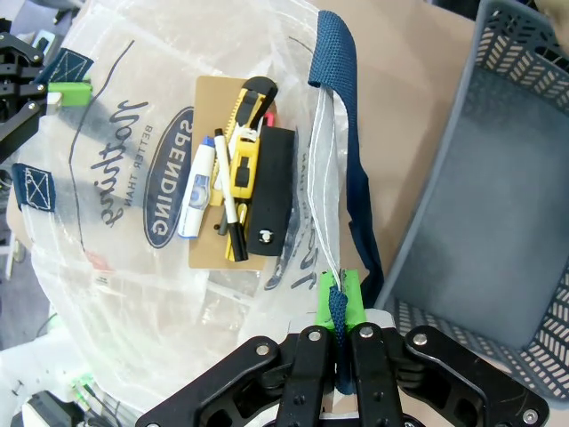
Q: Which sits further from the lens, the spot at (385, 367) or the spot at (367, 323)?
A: The spot at (367, 323) is farther.
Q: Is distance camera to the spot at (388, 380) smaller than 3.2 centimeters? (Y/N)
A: N
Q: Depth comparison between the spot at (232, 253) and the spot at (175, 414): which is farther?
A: My answer is the spot at (232, 253).
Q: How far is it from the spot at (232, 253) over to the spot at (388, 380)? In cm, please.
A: Approximately 17.9 centimeters.
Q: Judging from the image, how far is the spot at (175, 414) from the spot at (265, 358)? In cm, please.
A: Somewhere around 3.3 centimeters.
